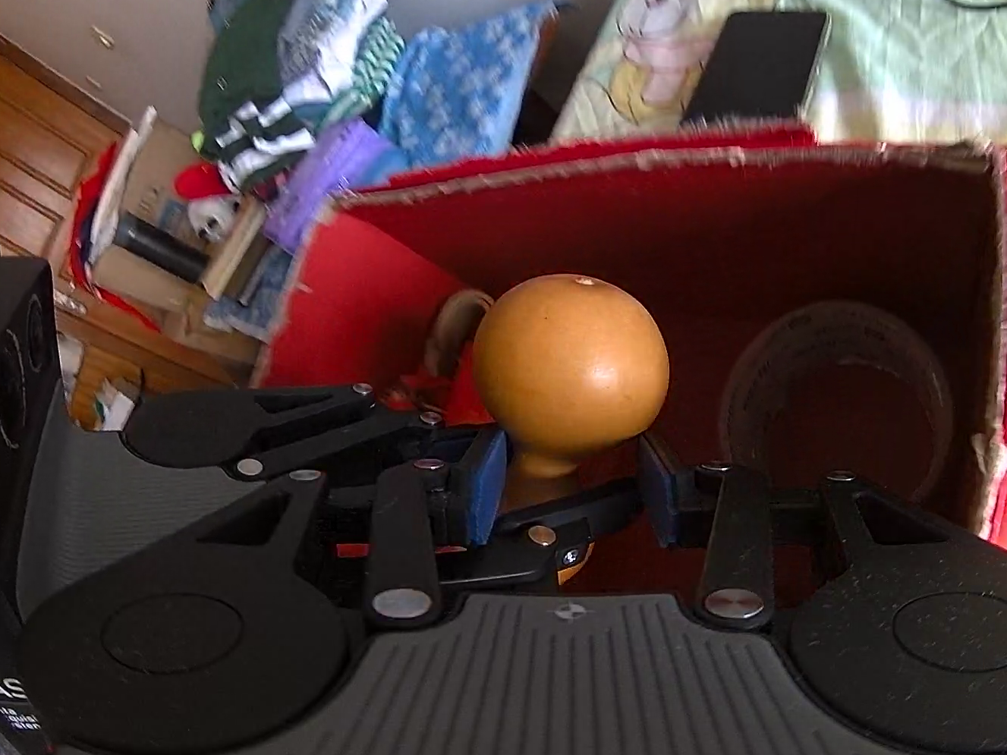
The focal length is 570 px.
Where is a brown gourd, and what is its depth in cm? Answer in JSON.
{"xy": [570, 361], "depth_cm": 13.2}
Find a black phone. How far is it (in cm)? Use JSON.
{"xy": [760, 65], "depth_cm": 30.9}
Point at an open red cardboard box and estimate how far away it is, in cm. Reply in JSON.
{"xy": [646, 187], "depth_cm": 17.2}
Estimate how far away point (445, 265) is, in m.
0.32
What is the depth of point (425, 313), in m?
0.33
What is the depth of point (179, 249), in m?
0.77
